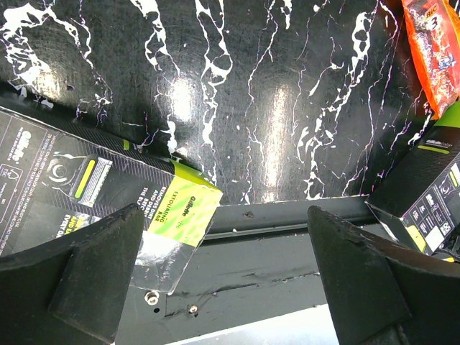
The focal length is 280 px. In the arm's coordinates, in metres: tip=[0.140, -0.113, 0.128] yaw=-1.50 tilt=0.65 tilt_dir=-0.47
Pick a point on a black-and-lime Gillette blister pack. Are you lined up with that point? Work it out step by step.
Black-and-lime Gillette blister pack: at (69, 174)
Where the gripper would land if lowered straight down: (188, 166)
Gap right in the image ≈ -0.083 m
Gap up in the image ≈ 0.009 m, ignoring height (the point only appears below the landing spot because of the viewpoint)
Image right, in the arm's axes = (cos(yaw), sin(yaw)) = (cos(-1.50), sin(-1.50)) = (0.071, -0.997)
Image up, in the arm's axes = (-sin(yaw), cos(yaw)) = (0.997, 0.071)
Move = gap right × image right + gap up × image up = -0.083 × (0.071, -0.997) + 0.009 × (0.997, 0.071) = (0.003, 0.083) m
Target = tip + move = (0.140, -0.113) + (0.003, 0.083) = (0.143, -0.030) m
Distance to move = √(0.003² + 0.083²) = 0.083 m
Lined up (within 0.02 m)? 0.083 ≥ 0.02, so no
